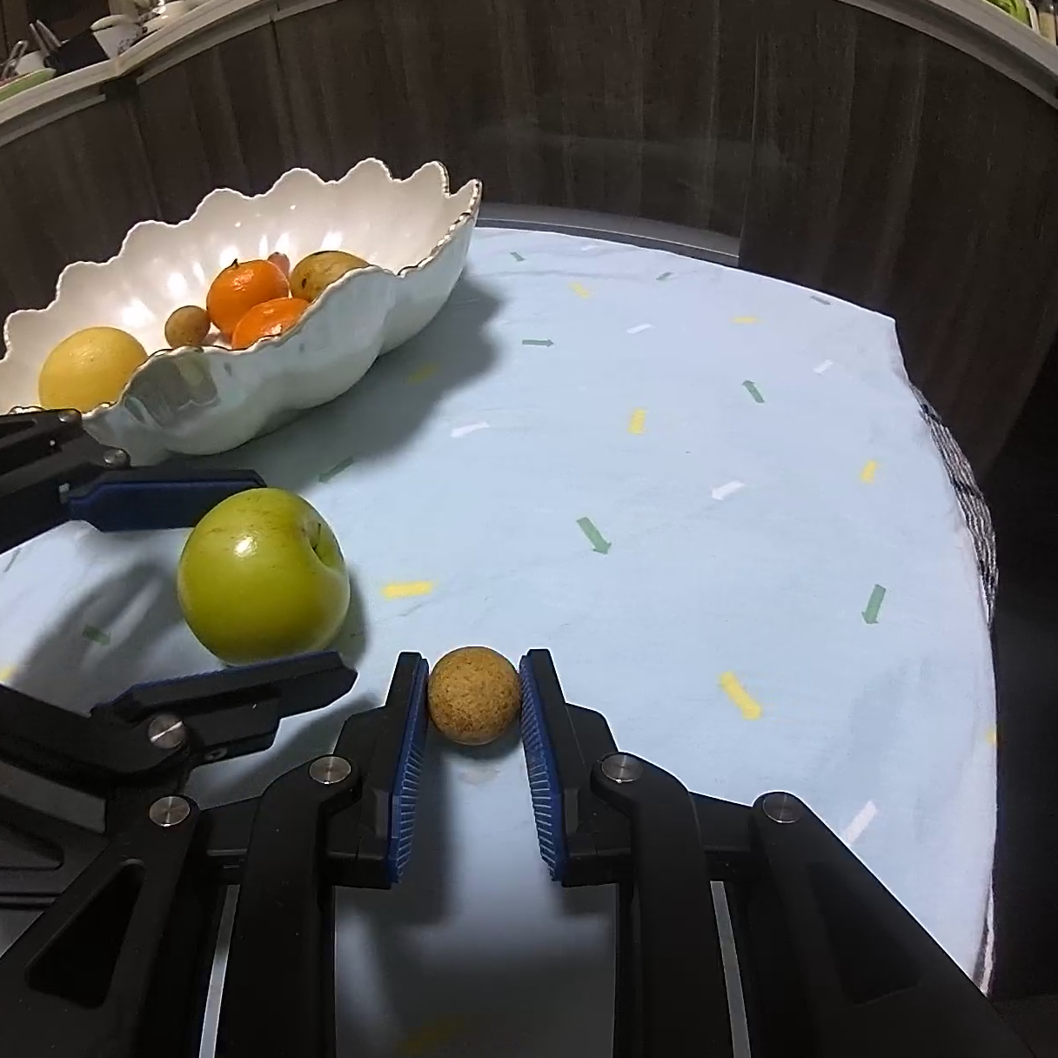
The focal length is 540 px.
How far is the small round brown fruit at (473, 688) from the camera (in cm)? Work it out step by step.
Physical span ≈ 2.1 cm
Opposite edges: (473, 646), (473, 745)
Apparent span = 745 - 646 = 99 px
Depth = focal length × physical span / apparent span = 540 × 2.1 / 99 = 11.5 cm
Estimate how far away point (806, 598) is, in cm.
13.5
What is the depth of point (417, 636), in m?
0.146
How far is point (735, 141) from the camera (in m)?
0.389
